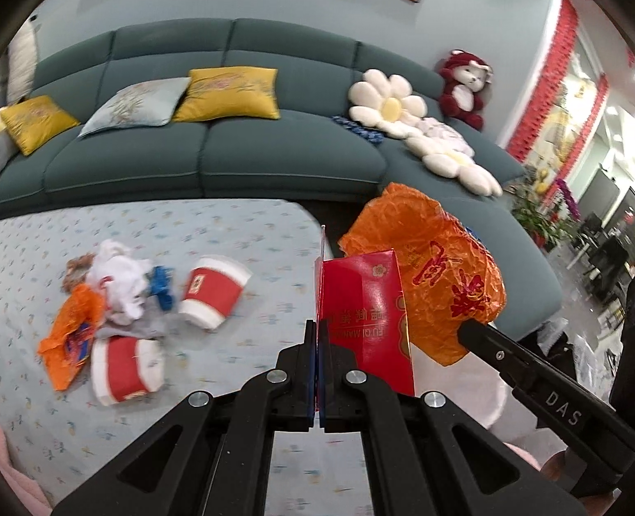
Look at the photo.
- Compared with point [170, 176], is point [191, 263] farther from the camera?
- no
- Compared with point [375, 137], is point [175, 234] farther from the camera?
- no
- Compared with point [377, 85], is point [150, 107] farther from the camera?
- no
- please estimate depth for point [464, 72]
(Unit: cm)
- about 117.6cm
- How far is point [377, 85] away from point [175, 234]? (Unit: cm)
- about 133.5cm
